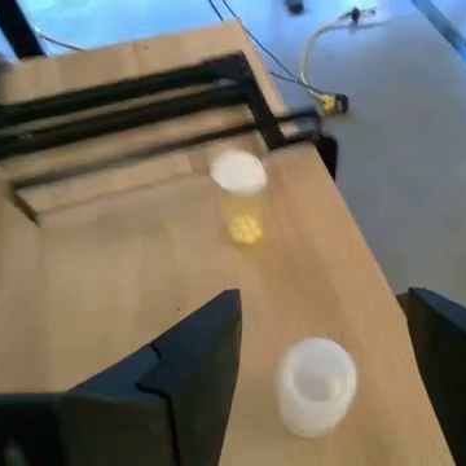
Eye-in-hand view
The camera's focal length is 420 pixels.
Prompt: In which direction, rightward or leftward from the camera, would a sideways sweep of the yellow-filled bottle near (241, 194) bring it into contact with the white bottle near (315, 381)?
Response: Rightward.

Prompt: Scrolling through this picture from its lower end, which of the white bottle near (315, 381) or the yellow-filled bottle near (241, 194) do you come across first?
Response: The white bottle.

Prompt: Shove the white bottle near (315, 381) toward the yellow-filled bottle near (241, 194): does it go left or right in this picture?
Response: Left.

